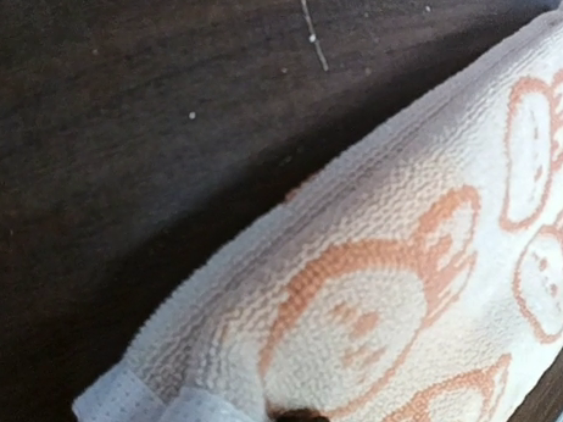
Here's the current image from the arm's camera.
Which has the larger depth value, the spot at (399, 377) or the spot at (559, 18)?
The spot at (559, 18).
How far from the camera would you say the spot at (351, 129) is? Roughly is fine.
98 mm.
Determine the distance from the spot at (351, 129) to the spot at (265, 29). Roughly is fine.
32 mm.
